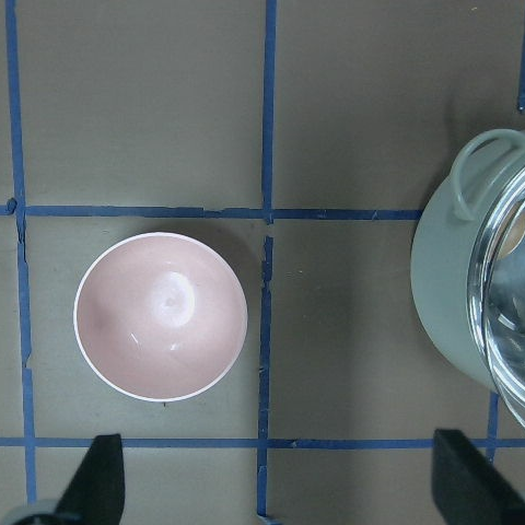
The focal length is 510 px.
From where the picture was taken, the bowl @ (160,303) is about 494 millimeters away.
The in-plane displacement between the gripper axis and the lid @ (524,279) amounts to 256 millimeters to the right and 11 millimeters up.
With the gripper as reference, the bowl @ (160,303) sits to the left.
